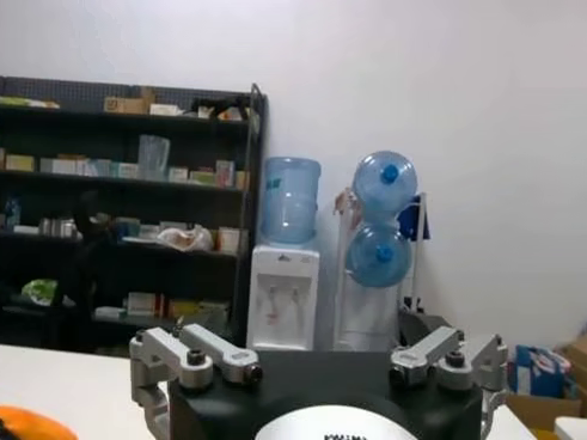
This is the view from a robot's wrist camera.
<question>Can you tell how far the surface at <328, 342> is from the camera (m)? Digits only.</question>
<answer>2.05</answer>
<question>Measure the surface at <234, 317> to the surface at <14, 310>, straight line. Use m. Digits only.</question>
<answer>1.01</answer>
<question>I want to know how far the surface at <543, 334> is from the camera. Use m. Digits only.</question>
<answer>2.00</answer>
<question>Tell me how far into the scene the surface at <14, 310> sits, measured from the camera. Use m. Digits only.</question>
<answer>1.80</answer>
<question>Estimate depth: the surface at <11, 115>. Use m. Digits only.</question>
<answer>2.06</answer>
